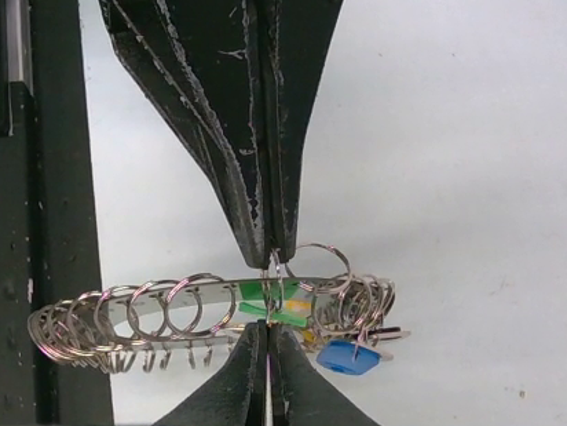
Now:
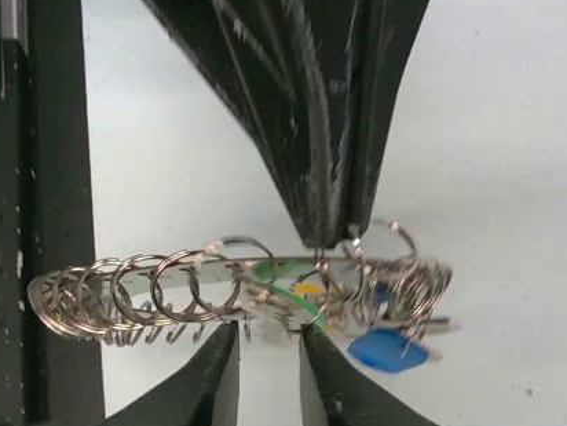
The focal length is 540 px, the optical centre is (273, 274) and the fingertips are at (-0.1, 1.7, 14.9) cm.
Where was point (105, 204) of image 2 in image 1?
[108, 232]
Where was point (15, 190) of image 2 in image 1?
[25, 222]
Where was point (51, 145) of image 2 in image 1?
[57, 178]
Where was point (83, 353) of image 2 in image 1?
[92, 374]
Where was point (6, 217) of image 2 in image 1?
[16, 247]
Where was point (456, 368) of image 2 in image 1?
[448, 373]
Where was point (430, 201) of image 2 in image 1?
[414, 217]
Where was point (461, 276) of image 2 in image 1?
[447, 285]
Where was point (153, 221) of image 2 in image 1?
[154, 245]
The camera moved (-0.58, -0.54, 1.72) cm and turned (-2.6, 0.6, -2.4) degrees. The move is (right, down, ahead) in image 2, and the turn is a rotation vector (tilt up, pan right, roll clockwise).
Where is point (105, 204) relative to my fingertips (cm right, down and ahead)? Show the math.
Same point in image 1: (108, 232)
Lens distortion: small
With the camera's turn undone = (108, 232) rotated by (2.6, -0.6, 2.4) degrees = (103, 200)
Parallax in y = 200 - 204 = -4 px, too small to triangulate
Estimated depth ~ 32.8 cm
Right of the camera = (x - centre x) * depth / focal length = (105 - 273) * 32.8 / 540 = -10.2 cm
Down from the camera = (y - centre y) * depth / focal length = (204 - 274) * 32.8 / 540 = -4.3 cm
From the fingertips = (right, down, depth) - fingertips = (-10.2, -4.3, 32.8) - (-0.1, 1.7, 14.9) = (-10.1, -6.0, 17.9) cm
Between the fingers? no
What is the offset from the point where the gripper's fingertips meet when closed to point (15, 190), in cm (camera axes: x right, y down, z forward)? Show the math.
Same point in image 1: (25, 222)
Lens distortion: small
With the camera's turn undone = (25, 222) rotated by (2.6, -0.6, 2.4) degrees = (20, 186)
Parallax in x = 20 - 15 = 5 px, too small to triangulate
Estimated depth ~ 32.3 cm
Right of the camera ~ -15.6 cm
Down from the camera ~ -5.0 cm
From the fingertips = (right, down, depth) - fingertips = (-15.6, -5.0, 32.3) - (-0.1, 1.7, 14.9) = (-15.5, -6.7, 17.4) cm
Between the fingers? no
